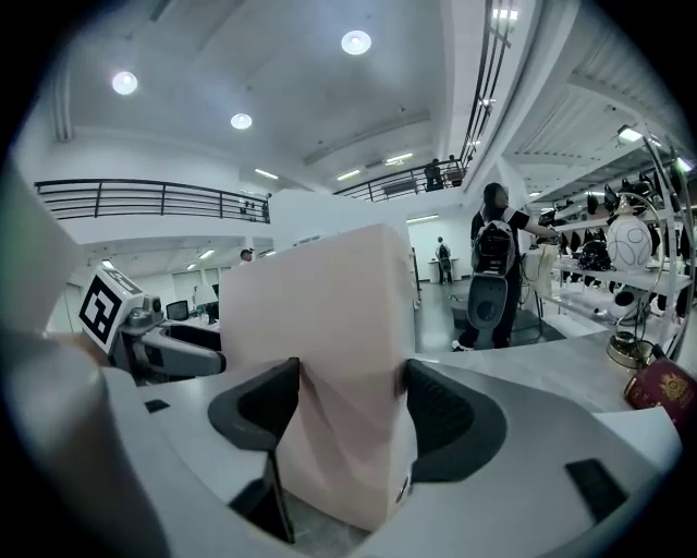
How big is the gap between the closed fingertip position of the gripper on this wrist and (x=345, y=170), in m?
9.026

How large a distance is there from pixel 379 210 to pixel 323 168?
541.5cm

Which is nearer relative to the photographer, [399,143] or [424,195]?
[424,195]

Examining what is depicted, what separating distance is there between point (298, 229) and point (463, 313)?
4144mm

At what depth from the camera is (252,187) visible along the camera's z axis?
18.647ft

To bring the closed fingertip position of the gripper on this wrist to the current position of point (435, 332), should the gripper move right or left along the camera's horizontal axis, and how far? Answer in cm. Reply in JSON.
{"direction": "right", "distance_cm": 111.1}

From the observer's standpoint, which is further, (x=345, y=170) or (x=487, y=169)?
(x=345, y=170)

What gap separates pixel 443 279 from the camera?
16.125 ft

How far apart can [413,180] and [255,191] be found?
20.227 ft

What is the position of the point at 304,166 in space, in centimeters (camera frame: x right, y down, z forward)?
(-222.8, -529.5, 656.6)

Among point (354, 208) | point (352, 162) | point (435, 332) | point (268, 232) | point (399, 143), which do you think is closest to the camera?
point (435, 332)

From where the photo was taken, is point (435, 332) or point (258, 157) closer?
point (435, 332)

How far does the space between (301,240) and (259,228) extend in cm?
155.3

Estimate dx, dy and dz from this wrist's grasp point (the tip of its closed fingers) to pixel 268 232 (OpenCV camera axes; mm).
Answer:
(-2660, -1570, 4675)

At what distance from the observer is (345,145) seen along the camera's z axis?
557.0 centimetres

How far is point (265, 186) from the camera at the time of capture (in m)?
6.154

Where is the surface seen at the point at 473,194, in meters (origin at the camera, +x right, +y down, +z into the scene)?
(3.013, -2.148, 3.289)

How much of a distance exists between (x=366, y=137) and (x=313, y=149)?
2182mm

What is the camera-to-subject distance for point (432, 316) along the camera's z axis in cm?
258.8

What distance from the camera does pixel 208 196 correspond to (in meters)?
3.181

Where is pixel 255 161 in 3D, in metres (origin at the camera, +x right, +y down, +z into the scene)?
(-3.591, -4.390, 4.781)

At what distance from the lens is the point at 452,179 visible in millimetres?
4011

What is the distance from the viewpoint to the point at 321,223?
3969 millimetres

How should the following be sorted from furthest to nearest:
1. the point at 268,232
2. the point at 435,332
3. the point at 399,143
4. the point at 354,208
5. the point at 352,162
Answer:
the point at 352,162 > the point at 399,143 > the point at 268,232 > the point at 354,208 > the point at 435,332

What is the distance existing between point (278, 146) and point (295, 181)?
169.5 centimetres

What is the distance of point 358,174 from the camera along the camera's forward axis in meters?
7.376
